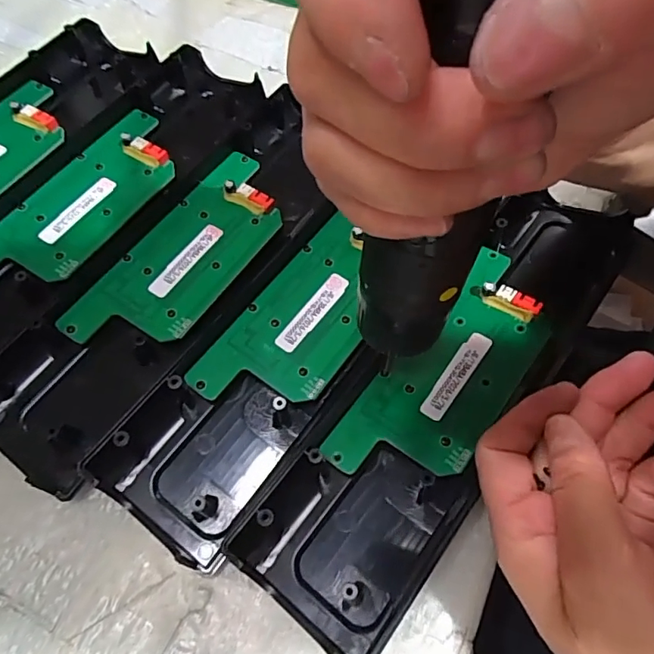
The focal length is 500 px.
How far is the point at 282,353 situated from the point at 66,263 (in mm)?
122

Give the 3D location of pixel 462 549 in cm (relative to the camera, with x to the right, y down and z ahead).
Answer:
(5.5, 9.1, 20.6)

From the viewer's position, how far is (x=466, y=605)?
0.660ft

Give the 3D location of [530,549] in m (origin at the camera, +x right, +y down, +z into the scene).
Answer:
(0.067, 0.074, 0.167)

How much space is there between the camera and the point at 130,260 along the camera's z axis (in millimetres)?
259

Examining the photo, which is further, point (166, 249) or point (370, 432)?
point (166, 249)

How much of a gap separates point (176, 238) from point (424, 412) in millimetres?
154

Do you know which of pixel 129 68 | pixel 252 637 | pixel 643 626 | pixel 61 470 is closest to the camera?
pixel 643 626

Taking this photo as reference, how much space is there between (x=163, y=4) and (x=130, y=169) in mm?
168

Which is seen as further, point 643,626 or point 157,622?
point 157,622

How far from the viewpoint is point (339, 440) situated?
22.2cm

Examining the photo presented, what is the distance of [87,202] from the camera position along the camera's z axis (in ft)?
0.897

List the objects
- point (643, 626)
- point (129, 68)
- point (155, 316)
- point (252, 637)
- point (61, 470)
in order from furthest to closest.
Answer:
point (129, 68) → point (155, 316) → point (61, 470) → point (252, 637) → point (643, 626)

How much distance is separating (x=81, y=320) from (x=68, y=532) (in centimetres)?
9.5

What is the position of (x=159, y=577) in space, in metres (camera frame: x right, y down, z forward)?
(-0.068, 0.101, 0.204)

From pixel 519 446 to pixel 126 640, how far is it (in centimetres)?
16.8

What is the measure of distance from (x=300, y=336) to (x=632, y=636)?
0.532ft

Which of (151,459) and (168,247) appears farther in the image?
(168,247)

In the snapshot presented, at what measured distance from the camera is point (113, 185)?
0.919ft

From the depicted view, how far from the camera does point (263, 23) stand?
36.0cm

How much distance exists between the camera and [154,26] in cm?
36.1

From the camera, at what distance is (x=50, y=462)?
0.713 feet

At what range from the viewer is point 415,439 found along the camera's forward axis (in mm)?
219
